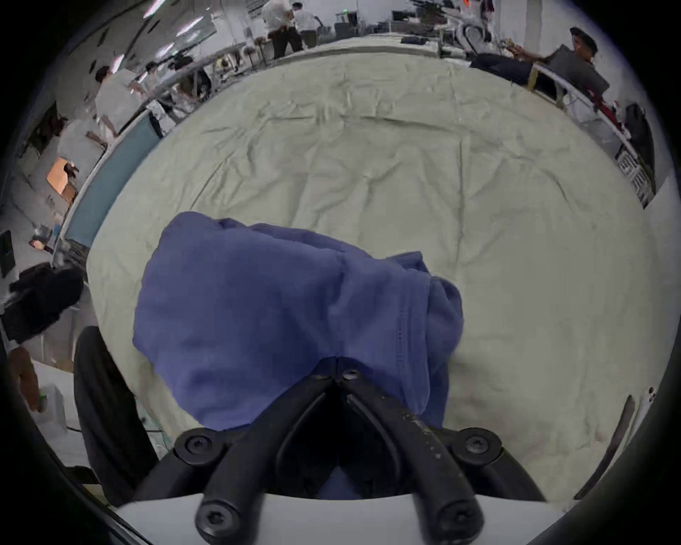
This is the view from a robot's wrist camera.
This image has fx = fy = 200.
[request] How far is point column 373, row 195 beyond point column 352, row 404 as seen from the camera? Report lengths in inches.
[reply] The depth gap between point column 352, row 404 and the farther point column 373, row 195 is 3.9 inches.
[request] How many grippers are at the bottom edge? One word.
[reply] One
[request] Quick one: depth of the blue cloth at column 336, row 323? Report lengths in inches.
[reply] Judging by eye, the blue cloth at column 336, row 323 is 3.8 inches from the camera.
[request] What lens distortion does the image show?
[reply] Strong fisheye distortion
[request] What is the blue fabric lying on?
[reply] A wrinkled pale green sheet
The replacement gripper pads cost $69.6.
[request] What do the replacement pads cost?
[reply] $69.6
